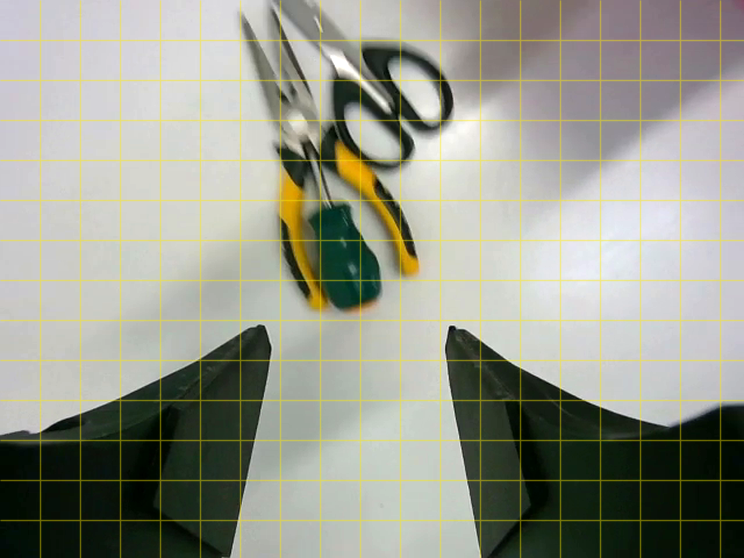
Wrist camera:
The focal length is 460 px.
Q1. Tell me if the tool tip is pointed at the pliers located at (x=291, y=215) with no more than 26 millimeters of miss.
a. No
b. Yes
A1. a

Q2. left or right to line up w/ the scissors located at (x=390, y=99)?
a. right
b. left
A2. a

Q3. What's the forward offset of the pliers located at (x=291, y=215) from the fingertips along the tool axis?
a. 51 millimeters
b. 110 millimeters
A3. b

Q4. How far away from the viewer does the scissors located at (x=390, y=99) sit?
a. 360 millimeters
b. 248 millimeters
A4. b

